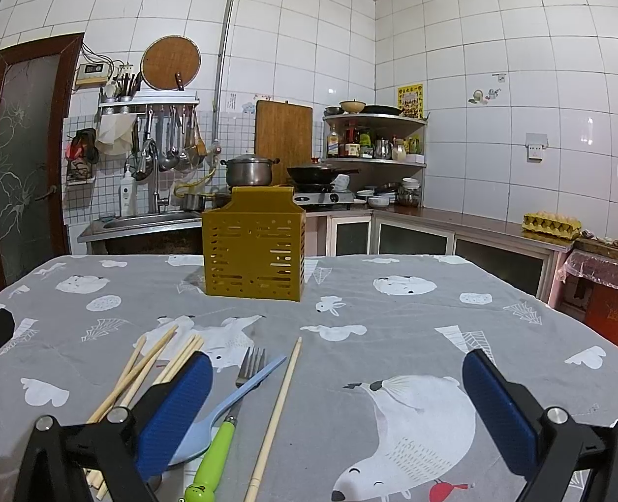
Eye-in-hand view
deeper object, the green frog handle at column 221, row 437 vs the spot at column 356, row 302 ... The spot at column 356, row 302
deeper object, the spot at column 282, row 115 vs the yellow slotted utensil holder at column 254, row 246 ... The spot at column 282, row 115
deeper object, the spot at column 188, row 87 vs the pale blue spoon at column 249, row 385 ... The spot at column 188, row 87
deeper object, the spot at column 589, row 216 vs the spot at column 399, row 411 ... The spot at column 589, row 216
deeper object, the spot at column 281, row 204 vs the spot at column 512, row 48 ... The spot at column 512, row 48
